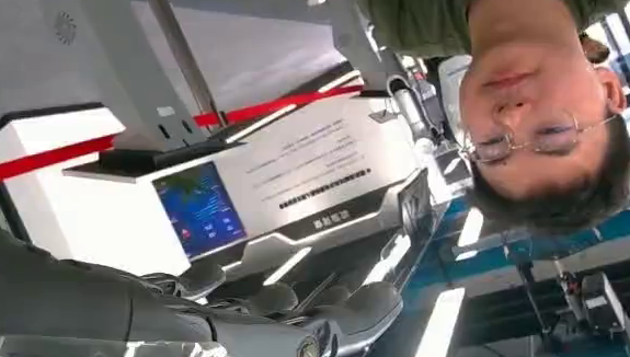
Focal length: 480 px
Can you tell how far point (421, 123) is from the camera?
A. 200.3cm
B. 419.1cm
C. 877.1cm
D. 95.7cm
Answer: A. 200.3cm
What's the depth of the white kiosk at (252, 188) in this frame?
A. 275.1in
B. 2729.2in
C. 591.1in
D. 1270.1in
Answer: A. 275.1in
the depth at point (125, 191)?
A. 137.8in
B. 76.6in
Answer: A. 137.8in
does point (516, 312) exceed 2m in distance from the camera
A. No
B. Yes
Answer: B. Yes
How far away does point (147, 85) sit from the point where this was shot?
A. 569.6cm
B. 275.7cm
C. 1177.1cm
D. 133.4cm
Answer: D. 133.4cm
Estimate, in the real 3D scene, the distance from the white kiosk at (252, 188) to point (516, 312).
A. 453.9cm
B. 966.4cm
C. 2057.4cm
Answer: A. 453.9cm
